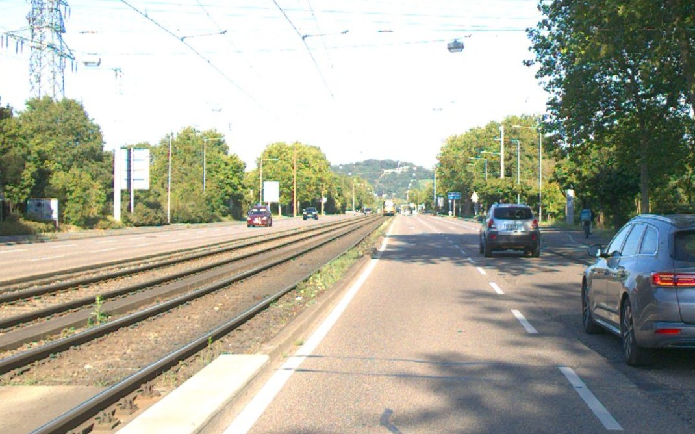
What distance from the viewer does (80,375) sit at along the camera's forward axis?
1101 cm

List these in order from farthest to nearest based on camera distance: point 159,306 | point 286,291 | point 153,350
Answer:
point 286,291 → point 159,306 → point 153,350

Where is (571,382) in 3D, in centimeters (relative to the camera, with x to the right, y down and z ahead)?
(200, 142, 926)

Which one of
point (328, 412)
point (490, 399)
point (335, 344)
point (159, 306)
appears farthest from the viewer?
point (159, 306)

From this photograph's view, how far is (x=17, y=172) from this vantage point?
58438 mm

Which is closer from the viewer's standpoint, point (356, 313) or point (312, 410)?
point (312, 410)

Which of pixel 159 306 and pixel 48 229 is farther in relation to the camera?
pixel 48 229

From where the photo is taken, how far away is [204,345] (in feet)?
39.7

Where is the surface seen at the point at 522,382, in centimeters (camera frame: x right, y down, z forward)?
(155, 140, 924)

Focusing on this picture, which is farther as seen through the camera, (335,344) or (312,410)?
(335,344)

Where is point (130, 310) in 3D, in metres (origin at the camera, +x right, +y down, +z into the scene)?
(-3.33, 1.38, 16.68)

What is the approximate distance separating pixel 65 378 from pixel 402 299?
28.4 ft

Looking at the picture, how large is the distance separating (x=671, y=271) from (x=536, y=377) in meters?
1.56

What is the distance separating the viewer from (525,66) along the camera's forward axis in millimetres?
39885

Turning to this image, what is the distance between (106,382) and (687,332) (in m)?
5.34

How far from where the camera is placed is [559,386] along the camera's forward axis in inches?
354

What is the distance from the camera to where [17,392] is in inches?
390

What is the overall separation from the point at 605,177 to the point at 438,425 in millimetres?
47480

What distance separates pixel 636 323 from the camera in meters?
10.0

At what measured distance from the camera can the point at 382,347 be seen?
39.2ft

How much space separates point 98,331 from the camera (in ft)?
48.4

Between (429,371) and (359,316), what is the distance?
5.43 m

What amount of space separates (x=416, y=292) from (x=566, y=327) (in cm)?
624
